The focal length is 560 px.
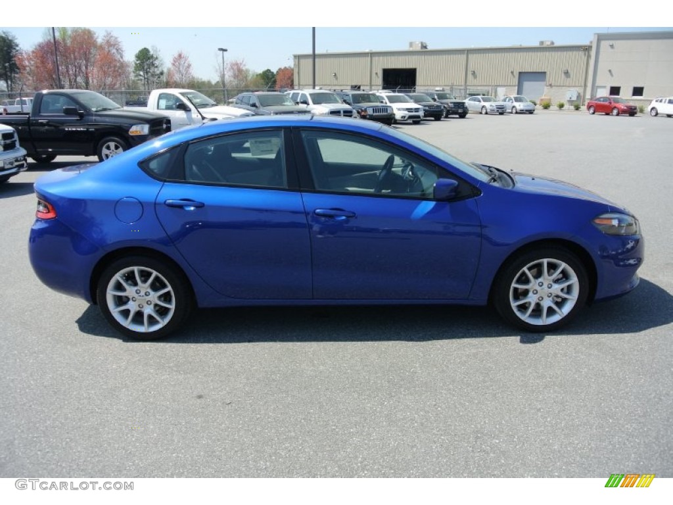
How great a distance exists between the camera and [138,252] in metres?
4.10

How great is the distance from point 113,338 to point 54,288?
58cm

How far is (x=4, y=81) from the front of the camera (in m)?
61.2

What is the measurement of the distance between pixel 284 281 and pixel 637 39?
65.5 metres

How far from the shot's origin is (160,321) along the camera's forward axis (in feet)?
13.8

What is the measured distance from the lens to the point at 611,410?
3.25m

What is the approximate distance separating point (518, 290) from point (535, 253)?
0.31 m

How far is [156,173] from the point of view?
4.14 meters

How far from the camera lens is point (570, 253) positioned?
4.12m

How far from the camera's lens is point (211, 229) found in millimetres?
4016

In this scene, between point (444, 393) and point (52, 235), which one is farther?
point (52, 235)

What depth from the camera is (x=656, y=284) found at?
523 cm

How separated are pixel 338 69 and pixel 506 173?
7502 centimetres

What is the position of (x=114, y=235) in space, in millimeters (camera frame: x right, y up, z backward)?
(-1607, 126, -4023)

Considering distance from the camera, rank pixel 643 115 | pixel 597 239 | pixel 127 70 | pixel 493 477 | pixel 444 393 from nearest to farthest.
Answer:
pixel 493 477 → pixel 444 393 → pixel 597 239 → pixel 643 115 → pixel 127 70

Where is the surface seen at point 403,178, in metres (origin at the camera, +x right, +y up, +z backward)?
(0.50, 0.55, -4.16)

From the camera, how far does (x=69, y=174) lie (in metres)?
4.54

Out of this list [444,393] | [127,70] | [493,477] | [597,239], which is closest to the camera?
[493,477]

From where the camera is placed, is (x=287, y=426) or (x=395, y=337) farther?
(x=395, y=337)

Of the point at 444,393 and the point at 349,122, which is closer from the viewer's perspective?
the point at 444,393

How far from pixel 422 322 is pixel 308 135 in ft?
5.70

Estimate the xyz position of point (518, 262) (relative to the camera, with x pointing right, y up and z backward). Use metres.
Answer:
(1.34, -0.07, -4.10)

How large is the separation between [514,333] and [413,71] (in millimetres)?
73725
